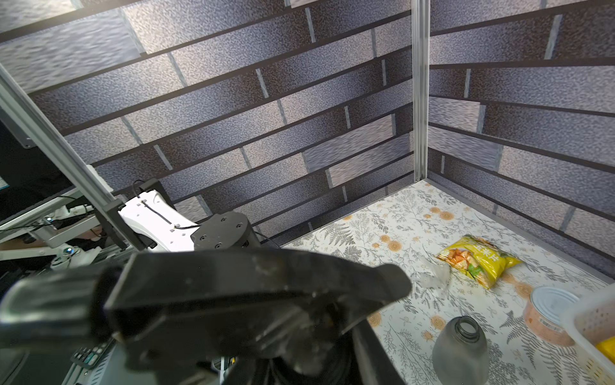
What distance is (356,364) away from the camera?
6.3 cm

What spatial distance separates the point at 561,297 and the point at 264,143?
2.432 ft

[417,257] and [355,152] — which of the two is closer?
[417,257]

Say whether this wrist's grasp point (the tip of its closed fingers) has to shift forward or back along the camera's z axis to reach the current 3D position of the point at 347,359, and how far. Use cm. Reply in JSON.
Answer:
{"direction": "back", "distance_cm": 2.9}

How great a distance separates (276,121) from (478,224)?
666mm

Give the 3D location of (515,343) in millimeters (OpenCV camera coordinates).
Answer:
(393, 267, 411)

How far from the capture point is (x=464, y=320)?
0.332 metres

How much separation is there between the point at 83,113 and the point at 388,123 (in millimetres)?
867

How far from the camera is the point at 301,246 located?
76.4 centimetres

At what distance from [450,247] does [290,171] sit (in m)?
0.512

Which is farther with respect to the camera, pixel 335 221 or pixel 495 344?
pixel 335 221

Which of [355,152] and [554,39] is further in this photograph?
[355,152]

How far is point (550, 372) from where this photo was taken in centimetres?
36.9

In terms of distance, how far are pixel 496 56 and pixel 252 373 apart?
2.457ft

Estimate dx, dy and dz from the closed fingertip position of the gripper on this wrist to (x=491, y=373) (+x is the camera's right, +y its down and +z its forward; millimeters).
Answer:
(328, 251, 293)

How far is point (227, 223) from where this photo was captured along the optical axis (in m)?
0.223

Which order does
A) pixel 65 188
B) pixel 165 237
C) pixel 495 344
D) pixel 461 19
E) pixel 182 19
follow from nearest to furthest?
1. pixel 165 237
2. pixel 495 344
3. pixel 182 19
4. pixel 461 19
5. pixel 65 188

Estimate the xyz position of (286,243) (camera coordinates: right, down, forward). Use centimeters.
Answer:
(-8.7, 17.0, 79.5)

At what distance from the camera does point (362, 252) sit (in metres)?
0.672

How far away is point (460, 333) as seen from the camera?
12.91 inches

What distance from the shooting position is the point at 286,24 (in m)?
0.558

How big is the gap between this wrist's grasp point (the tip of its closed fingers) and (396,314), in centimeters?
50.7

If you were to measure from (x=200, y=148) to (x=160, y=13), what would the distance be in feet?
0.941

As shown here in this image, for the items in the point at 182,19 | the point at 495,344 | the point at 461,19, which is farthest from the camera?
the point at 461,19

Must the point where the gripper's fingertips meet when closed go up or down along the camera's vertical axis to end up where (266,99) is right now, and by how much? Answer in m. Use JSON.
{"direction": "up", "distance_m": 0.305}

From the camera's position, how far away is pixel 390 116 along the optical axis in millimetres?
769

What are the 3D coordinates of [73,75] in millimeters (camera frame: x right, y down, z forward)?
(-529, -245, 478)
